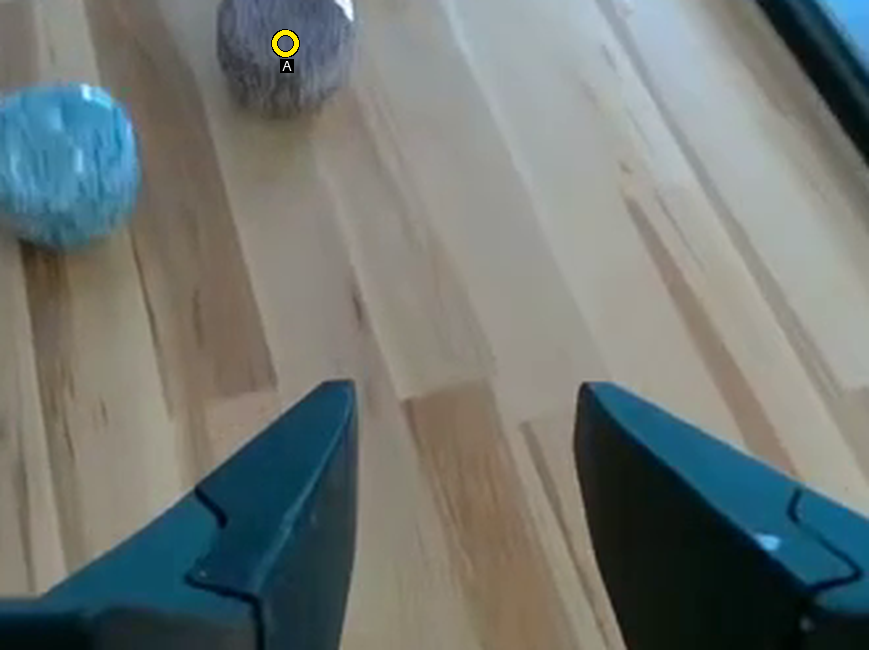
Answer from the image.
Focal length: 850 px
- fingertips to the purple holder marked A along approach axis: 29.1 cm.
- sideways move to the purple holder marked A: 6.2 cm to the left.
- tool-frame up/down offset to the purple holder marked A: 1.6 cm up.
